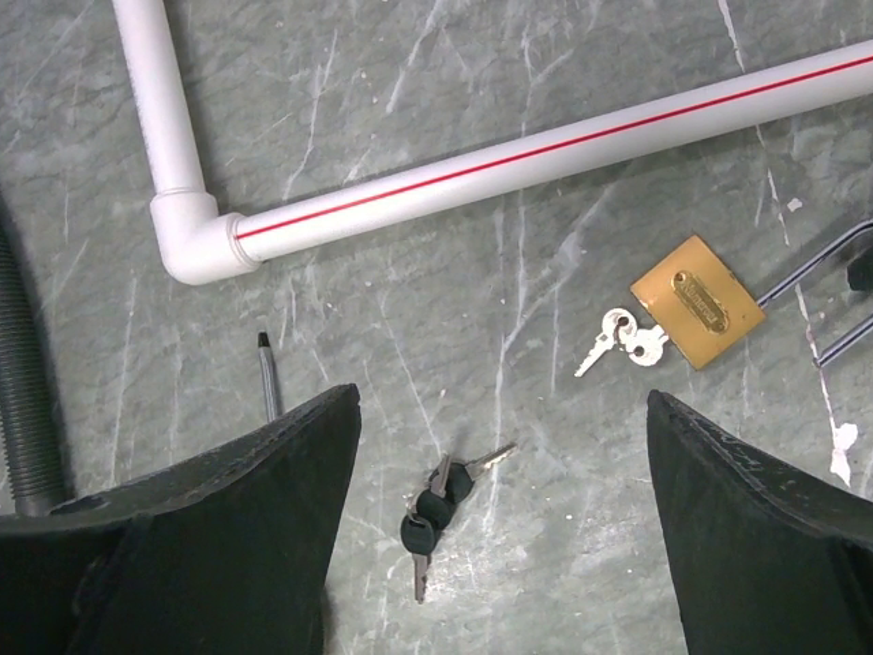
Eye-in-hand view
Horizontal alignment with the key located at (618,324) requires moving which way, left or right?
Right.
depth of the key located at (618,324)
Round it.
0.32 meters.
